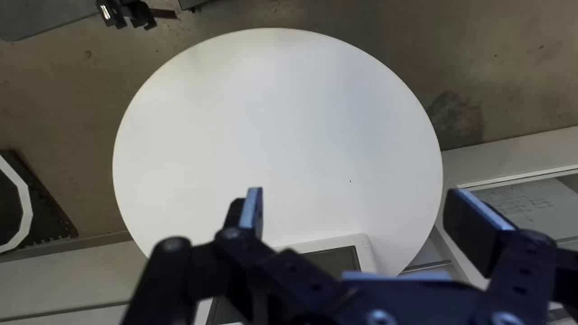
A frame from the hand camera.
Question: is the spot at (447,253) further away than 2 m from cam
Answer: No.

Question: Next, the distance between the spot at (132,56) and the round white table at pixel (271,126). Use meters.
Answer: 1.00 m.

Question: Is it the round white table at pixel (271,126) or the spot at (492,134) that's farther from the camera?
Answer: The spot at (492,134).

